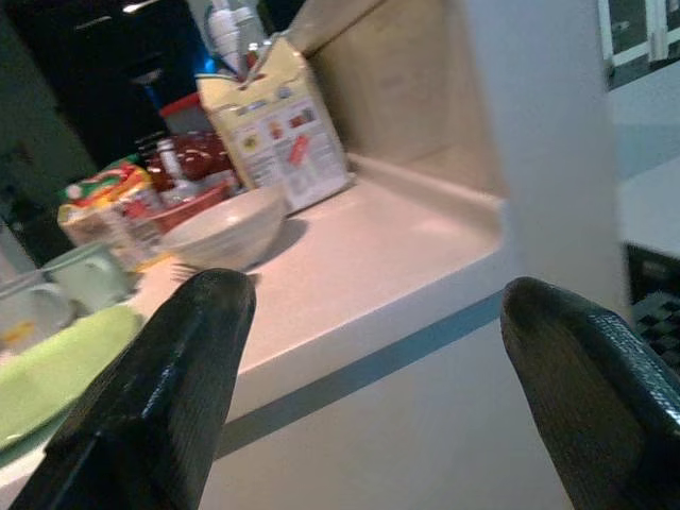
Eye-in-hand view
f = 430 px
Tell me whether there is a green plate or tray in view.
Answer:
Yes, there is a light green plate or tray at the left.
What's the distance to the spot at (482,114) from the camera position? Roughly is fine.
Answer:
0.30 m
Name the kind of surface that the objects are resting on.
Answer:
a pale countertop
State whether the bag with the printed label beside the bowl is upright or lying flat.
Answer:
upright
